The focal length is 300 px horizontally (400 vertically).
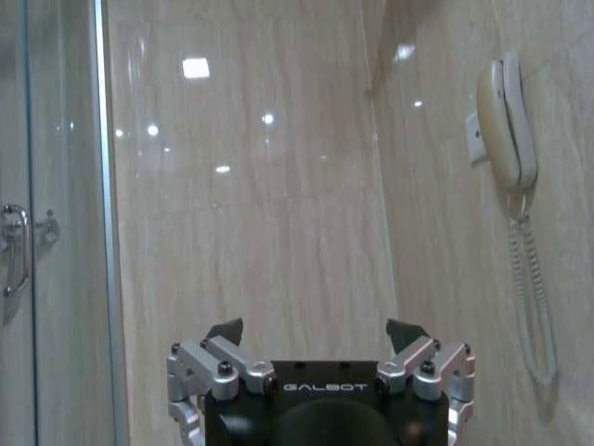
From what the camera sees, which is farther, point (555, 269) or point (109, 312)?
point (109, 312)

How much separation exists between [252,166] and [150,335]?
0.63 metres

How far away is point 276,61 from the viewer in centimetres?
129.7

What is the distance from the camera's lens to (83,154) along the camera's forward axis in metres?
1.13

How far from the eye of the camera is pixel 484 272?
76.8cm

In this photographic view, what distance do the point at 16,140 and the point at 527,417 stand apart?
5.672 ft

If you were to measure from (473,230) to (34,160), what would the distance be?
150.2 centimetres

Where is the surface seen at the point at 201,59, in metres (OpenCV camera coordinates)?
(-0.408, -0.520, 1.242)

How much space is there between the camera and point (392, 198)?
48.85 inches

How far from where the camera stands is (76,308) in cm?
108.5

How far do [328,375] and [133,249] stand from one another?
46.86 inches

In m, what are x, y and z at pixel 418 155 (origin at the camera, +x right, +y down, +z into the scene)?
(0.405, -0.184, 1.034)

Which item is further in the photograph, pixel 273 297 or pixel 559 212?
pixel 273 297

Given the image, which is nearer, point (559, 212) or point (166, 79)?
point (559, 212)

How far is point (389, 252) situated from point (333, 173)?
0.35 metres

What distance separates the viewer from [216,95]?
124.5 centimetres

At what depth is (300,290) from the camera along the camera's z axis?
1.23 metres

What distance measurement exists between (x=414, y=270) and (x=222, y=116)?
88.5 cm

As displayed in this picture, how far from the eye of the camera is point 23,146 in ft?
3.67

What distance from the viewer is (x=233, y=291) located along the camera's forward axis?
118.7 cm

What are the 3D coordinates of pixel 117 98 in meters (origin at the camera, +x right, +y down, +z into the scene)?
(-0.720, -0.377, 1.177)
